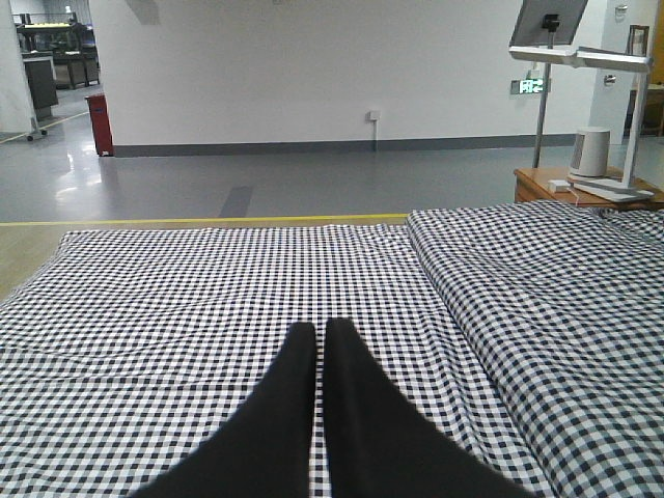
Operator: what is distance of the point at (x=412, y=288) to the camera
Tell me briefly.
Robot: Looks like 45.2 inches.
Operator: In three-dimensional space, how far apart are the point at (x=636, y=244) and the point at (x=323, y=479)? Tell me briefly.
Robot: approx 35.1 inches
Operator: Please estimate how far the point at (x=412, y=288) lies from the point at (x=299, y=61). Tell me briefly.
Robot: They're about 150.2 inches apart.
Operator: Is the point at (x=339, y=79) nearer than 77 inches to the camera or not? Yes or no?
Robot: No
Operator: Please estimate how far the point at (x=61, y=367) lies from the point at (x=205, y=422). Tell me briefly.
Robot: About 12.3 inches, straight-line.
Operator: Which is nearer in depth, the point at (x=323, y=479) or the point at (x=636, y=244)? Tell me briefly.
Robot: Should be the point at (x=323, y=479).
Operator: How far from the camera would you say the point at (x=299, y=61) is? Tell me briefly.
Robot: Somewhere near 180.3 inches.
